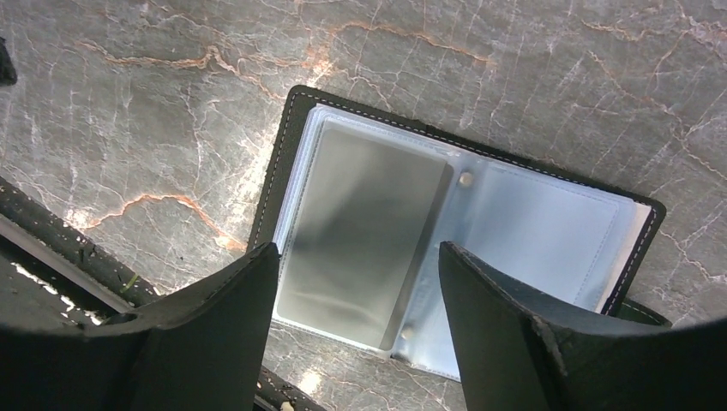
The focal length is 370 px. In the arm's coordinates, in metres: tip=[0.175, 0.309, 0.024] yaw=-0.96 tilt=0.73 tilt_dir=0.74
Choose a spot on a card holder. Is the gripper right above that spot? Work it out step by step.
Card holder: pixel (382, 187)
Spot straight below the gripper: (362, 242)
Gap right in the picture: about 0.009 m
Gap up in the picture: about 0.024 m
Picture right, in the arm's axes = (cos(yaw), sin(yaw)) = (cos(-0.96), sin(-0.96)) = (0.574, -0.819)
Picture up, in the arm's axes = (-sin(yaw), cos(yaw)) = (0.819, 0.574)
Move = gap right * picture right + gap up * picture up = 0.009 * (0.574, -0.819) + 0.024 * (0.819, 0.574) = (0.025, 0.006) m
Goal = tip + move = (0.175, 0.309) + (0.025, 0.006) = (0.200, 0.315) m
Length of the move = sqrt(0.025^2 + 0.006^2) = 0.026 m
Lined up (within 0.02 m)? 0.026 >= 0.02, so no
